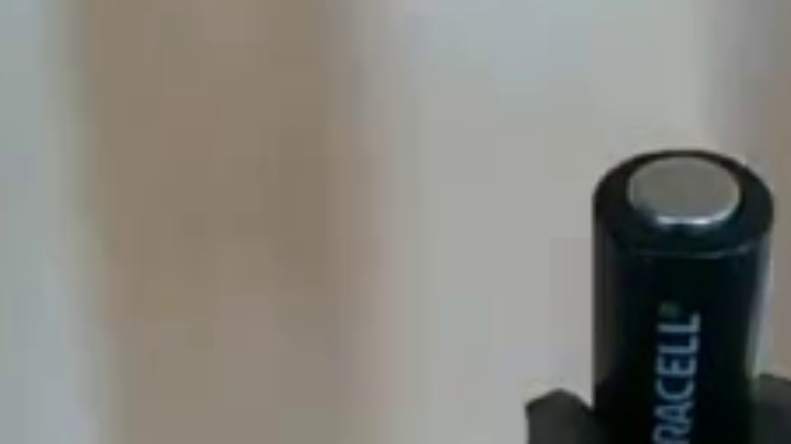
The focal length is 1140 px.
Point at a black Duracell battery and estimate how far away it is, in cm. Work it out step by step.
Location: (684, 204)
Opposite edges: (597, 330), (753, 347)
Apparent size = √((753 − 597)² + (347 − 330)²) = 157 px
True size ≈ 1.2 cm
Depth = focal length × true size / apparent size = 1140 × 1.2 / 157 = 8.7 cm
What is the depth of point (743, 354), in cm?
8.7
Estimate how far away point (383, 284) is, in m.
0.16
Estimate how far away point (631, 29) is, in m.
0.16
